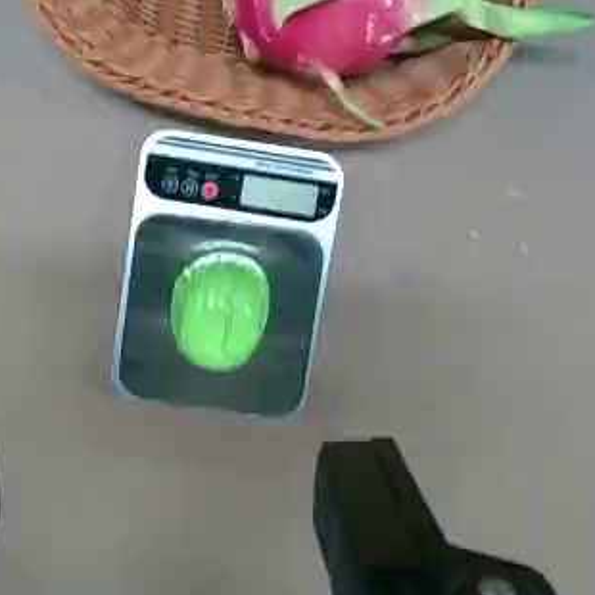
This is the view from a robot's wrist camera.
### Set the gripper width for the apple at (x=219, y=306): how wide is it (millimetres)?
Approx. 64 mm.

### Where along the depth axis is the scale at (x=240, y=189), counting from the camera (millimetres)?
Approx. 539 mm.

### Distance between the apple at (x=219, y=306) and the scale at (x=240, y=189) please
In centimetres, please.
Approx. 10.5 cm.

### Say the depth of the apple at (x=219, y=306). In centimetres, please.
Approx. 46.8 cm.

